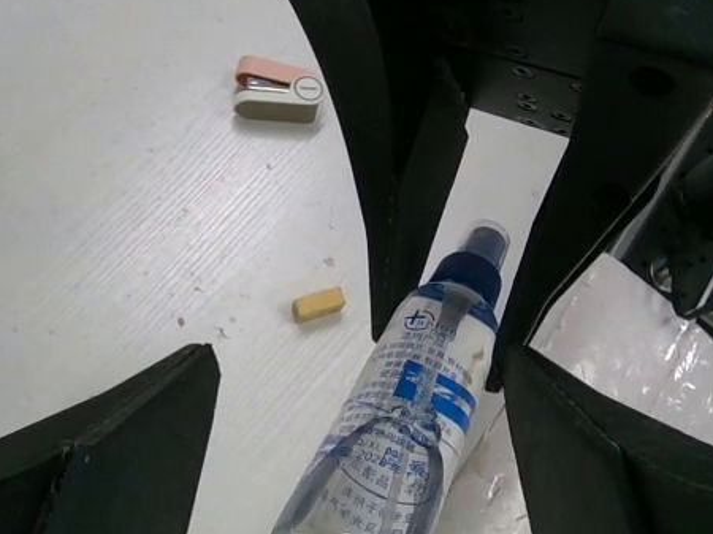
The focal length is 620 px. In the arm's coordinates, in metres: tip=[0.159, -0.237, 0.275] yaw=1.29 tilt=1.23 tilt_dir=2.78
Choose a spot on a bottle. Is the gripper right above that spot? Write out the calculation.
Bottle: at (404, 434)
Where the gripper would land: (353, 365)
Error right in the picture ≈ 0.007 m
Error up in the picture ≈ -0.019 m
Picture right, in the arm's axes = (cos(yaw), sin(yaw)) = (cos(1.29), sin(1.29)) = (0.277, 0.961)
Picture up, in the arm's axes = (-sin(yaw), cos(yaw)) = (-0.961, 0.277)
Move = error right × picture right + error up × picture up = 0.007 × (0.277, 0.961) + (-0.019) × (-0.961, 0.277) = (0.020, 0.001) m
Target = tip + move = (0.159, -0.237) + (0.020, 0.001) = (0.179, -0.236) m
Distance to move = √(0.020² + 0.001²) = 0.02002 m
Lined up (within 0.02 m)? 0.02002 ≥ 0.02, so no
